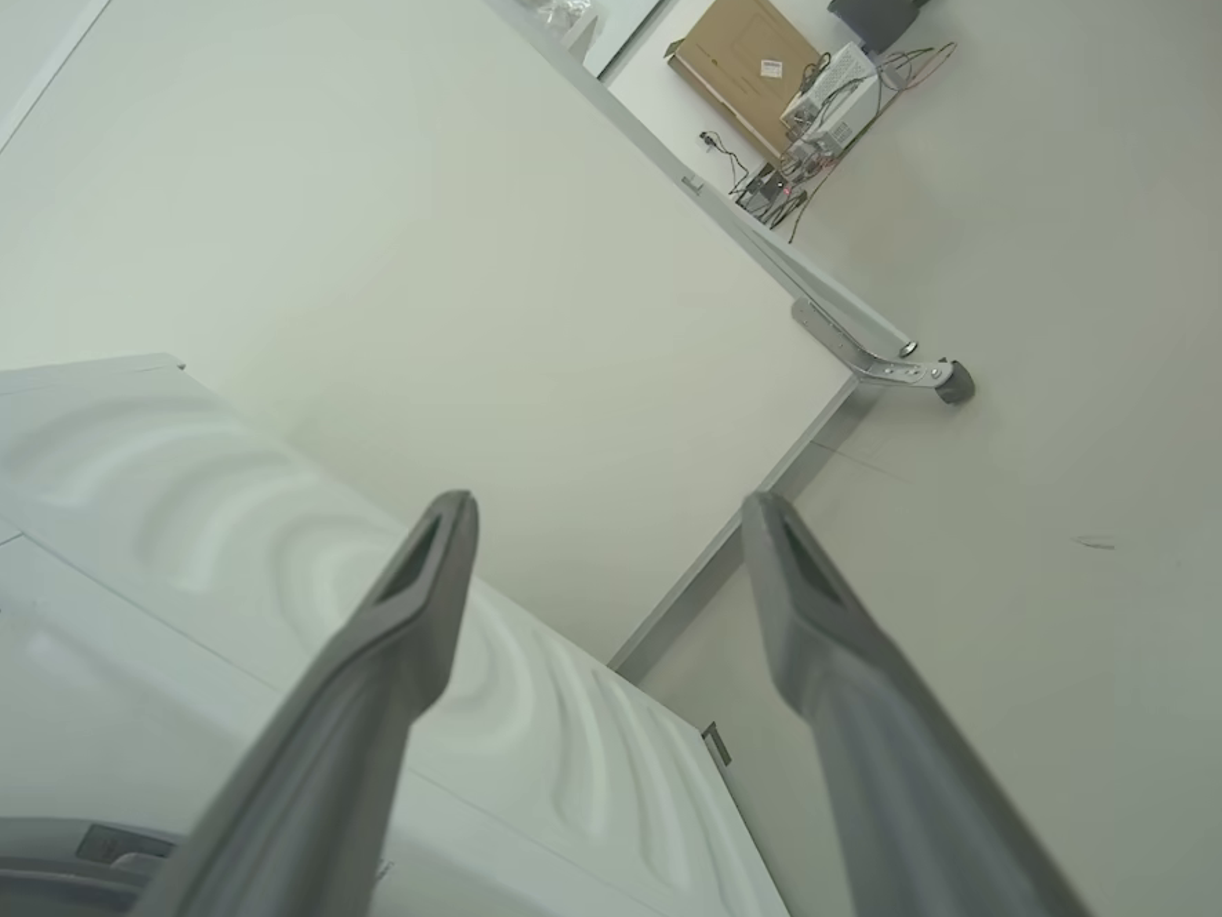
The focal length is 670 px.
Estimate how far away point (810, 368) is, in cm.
106.1
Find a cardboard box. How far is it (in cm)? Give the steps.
Position in the image: (746, 53)
Edge pixels: (718, 109), (795, 29)
Apparent size = sqrt((795 - 718)^2 + (109 - 29)^2) = 111 px
Real size: about 44.0 cm
Depth = focal length * real size / apparent size = 670 * 44.0 / 111 = 265.6 cm
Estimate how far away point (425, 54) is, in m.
0.873
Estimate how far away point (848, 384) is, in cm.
107.8
